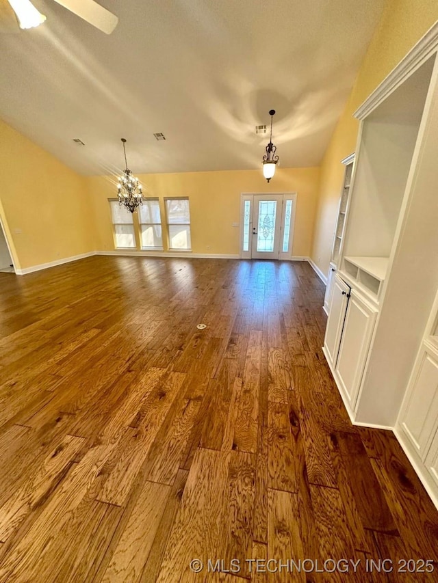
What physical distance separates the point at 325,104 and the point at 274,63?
4.26ft

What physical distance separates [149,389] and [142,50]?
4.45m

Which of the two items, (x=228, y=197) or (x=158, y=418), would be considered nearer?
(x=158, y=418)

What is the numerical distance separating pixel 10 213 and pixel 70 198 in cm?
208

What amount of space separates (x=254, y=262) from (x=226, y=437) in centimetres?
588

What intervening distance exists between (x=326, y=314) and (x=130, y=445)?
10.0 feet

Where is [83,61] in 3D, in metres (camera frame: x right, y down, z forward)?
(-2.07, -3.53, 3.49)

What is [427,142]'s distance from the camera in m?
1.14

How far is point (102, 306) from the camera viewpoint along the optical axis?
12.4ft

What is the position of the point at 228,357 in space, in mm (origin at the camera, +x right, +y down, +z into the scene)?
(107, 716, 2457)

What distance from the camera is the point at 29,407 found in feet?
6.03

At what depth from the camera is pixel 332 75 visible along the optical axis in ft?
11.0

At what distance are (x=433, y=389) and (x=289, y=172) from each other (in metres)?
6.57

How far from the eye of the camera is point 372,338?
1.51m

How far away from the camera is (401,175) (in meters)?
1.85

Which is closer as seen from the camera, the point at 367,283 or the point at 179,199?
the point at 367,283

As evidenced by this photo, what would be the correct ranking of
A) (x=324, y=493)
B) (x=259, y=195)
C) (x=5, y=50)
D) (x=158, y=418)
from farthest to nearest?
1. (x=259, y=195)
2. (x=5, y=50)
3. (x=158, y=418)
4. (x=324, y=493)

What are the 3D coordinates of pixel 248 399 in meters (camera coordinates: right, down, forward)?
(0.24, 0.91, 1.91)

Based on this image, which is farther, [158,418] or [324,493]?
[158,418]

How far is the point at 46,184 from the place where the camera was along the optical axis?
636 centimetres

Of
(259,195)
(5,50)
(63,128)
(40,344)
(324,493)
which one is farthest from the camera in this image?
(259,195)

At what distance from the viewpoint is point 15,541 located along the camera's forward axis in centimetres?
107

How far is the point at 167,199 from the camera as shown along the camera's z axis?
24.5 feet
